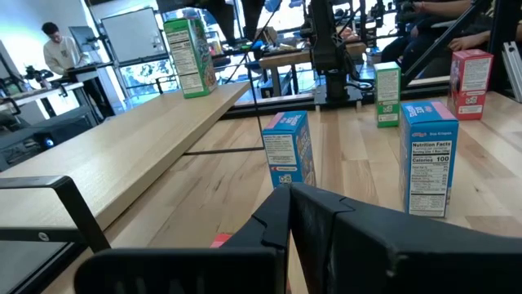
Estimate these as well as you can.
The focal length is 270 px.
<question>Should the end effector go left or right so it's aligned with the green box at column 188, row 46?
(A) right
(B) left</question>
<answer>B</answer>
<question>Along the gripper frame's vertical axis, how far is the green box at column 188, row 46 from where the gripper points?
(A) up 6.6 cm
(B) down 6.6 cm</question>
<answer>A</answer>
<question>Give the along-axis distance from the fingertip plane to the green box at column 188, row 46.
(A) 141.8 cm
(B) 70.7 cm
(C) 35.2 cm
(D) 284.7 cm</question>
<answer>C</answer>
